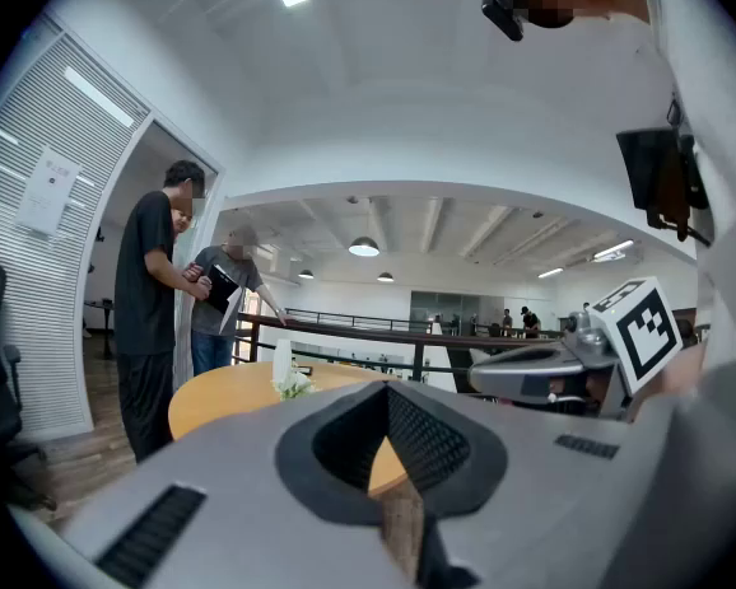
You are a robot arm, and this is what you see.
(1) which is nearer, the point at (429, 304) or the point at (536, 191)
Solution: The point at (536, 191)
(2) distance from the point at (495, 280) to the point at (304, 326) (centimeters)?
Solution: Roughly 464.0 cm
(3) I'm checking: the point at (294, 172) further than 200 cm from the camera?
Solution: No
